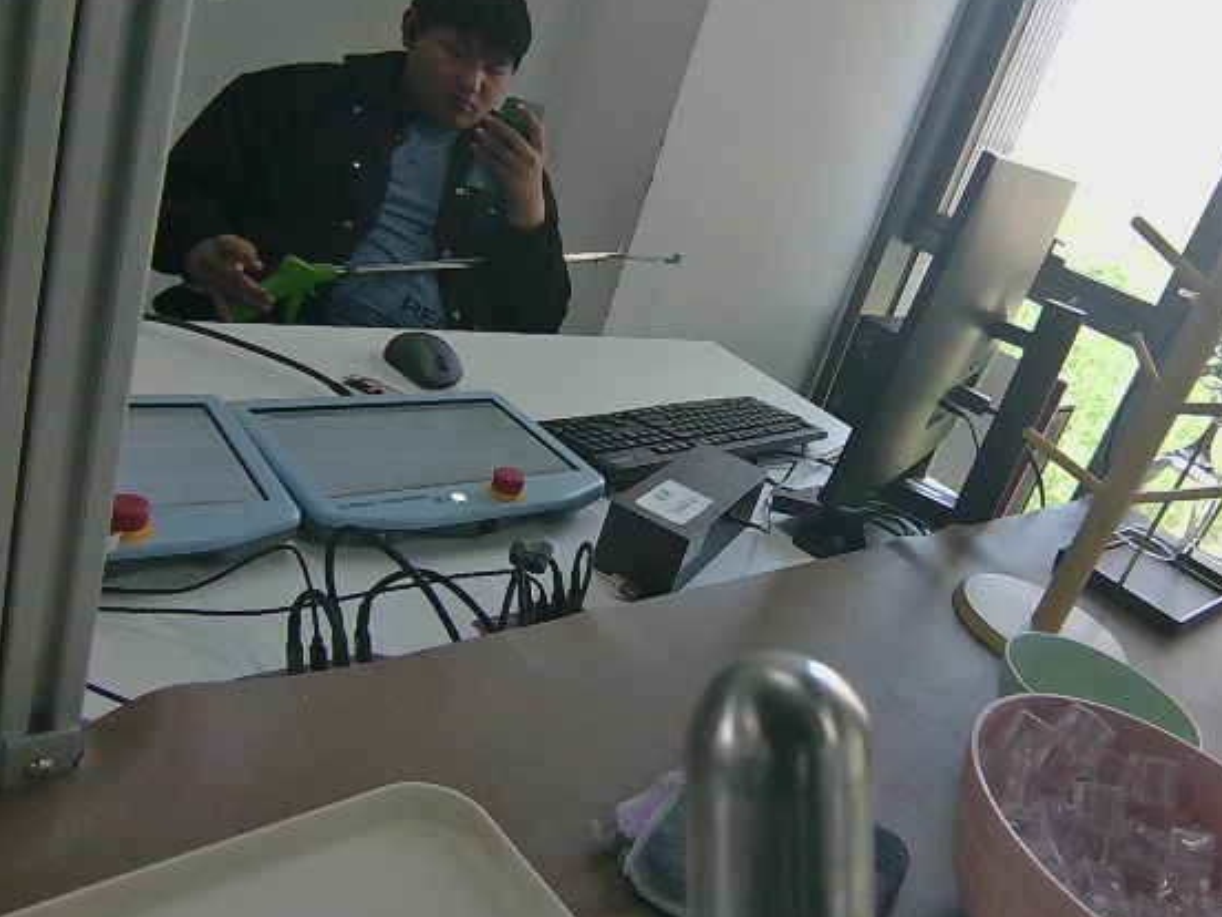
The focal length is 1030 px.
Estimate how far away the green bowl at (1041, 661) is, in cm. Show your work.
Actual span ~ 12.4 cm
Opposite edges: (1004, 659), (1176, 703)
Apparent span = sqrt((1176 - 1004)**2 + (703 - 659)**2) = 178 px
Depth = focal length * actual span / apparent span = 1030 * 12.4 / 178 = 71.8 cm
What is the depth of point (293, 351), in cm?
113.7
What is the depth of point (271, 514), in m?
0.767
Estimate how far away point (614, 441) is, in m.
1.132
